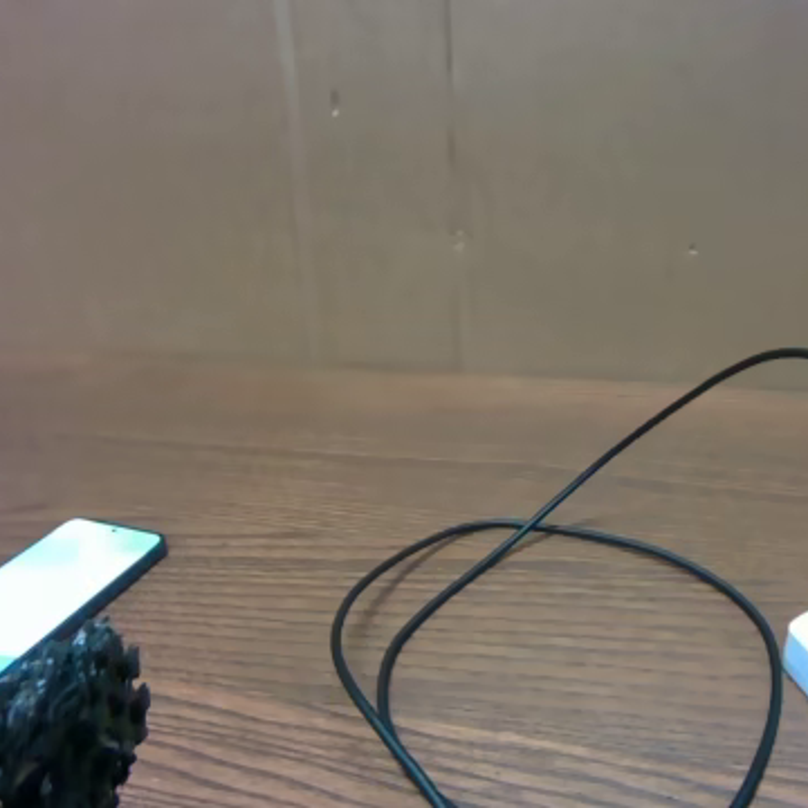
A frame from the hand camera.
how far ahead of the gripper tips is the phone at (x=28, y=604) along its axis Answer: 222 millimeters
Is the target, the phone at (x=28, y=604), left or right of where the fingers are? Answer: Left
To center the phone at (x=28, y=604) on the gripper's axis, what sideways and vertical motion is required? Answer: Left by 247 millimeters, then down by 180 millimeters
